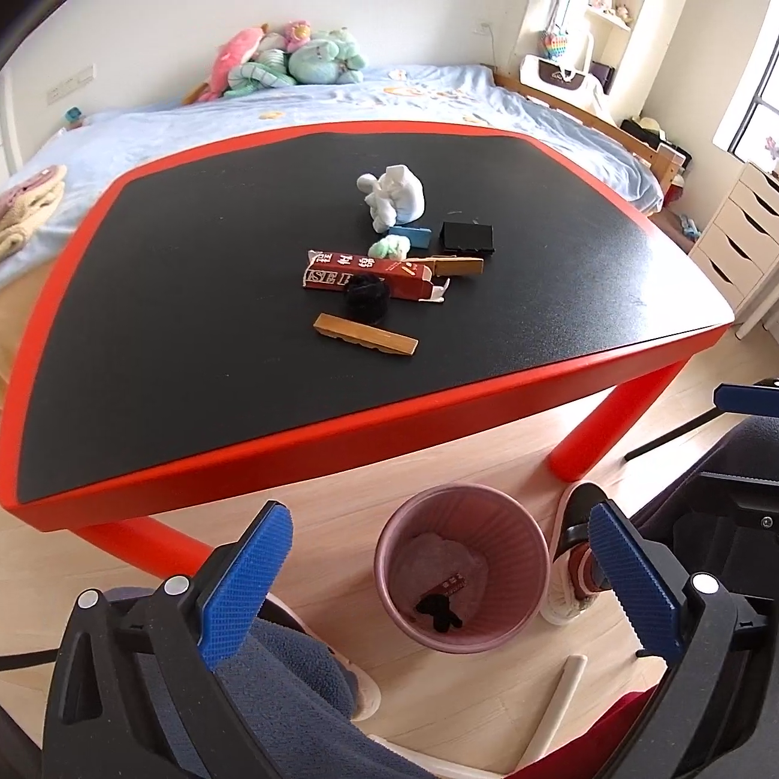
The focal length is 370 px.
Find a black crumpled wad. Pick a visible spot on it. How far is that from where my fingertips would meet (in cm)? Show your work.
Where the fingertips would meet: pixel (440, 502), depth: about 13.1 cm
Black crumpled wad: pixel (366, 297), depth: about 20.0 cm
Ahead = object depth - fingertip depth = 20.0 - 13.1 = 6.9 cm
Right of the fingertips: about -4.2 cm
Down from the fingertips: about -9.7 cm
Distance = sqrt(ahead^2 + right^2 + down^2) = sqrt(6.9^2 + (-4.2)^2 + (-9.7)^2) = 12.6 cm
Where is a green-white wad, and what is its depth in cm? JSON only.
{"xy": [390, 245], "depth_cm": 22.8}
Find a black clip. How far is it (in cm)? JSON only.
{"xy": [467, 237], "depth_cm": 26.1}
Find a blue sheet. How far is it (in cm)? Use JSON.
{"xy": [316, 102], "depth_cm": 70.9}
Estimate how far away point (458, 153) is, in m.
0.397
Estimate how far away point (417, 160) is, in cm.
36.3
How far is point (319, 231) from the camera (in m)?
0.255
